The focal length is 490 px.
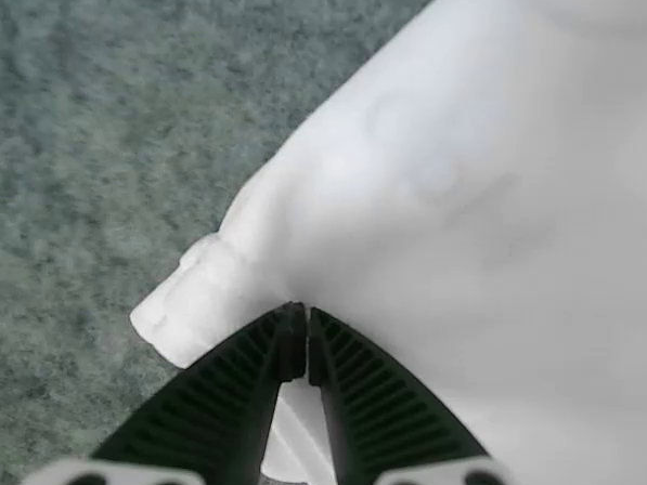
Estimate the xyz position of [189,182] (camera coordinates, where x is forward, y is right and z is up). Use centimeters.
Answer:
(12.5, -3.4, 1.5)

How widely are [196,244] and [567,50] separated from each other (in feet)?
0.347

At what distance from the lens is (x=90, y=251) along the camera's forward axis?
13.2 centimetres

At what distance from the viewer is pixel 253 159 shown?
123 millimetres

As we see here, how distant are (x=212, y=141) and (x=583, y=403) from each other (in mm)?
125

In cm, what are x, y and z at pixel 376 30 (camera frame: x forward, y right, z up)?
(11.4, 1.2, 4.9)

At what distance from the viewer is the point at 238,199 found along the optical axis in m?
0.132

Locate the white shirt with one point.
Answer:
[470, 195]

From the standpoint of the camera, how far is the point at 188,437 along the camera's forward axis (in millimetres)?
95

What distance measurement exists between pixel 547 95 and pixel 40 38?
0.410 feet

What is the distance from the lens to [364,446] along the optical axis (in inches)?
3.73

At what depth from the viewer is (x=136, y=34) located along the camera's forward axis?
0.386ft

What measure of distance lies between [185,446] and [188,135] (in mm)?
72

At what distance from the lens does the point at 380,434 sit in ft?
0.320

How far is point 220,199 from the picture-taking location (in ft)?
0.413
